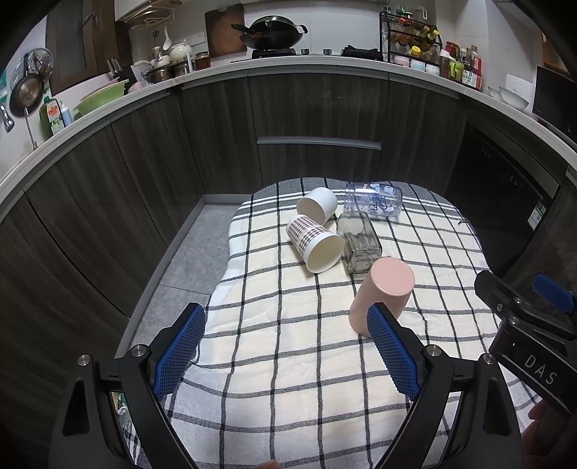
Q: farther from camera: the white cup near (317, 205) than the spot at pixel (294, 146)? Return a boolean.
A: false
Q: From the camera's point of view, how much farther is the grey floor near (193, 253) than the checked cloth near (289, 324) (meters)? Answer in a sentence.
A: The range offset of the grey floor near (193, 253) beyond the checked cloth near (289, 324) is 0.780 m.
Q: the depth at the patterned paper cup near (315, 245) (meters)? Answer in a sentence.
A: Measured from the camera, the patterned paper cup near (315, 245) is 0.329 m away.
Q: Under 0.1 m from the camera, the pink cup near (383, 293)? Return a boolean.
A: false
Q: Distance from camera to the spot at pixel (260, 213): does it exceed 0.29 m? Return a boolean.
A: true
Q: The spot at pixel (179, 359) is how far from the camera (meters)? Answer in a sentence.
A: From the viewpoint of this photo, the spot at pixel (179, 359) is 0.074 m away.
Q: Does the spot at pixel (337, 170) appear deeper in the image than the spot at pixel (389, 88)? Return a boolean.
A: true
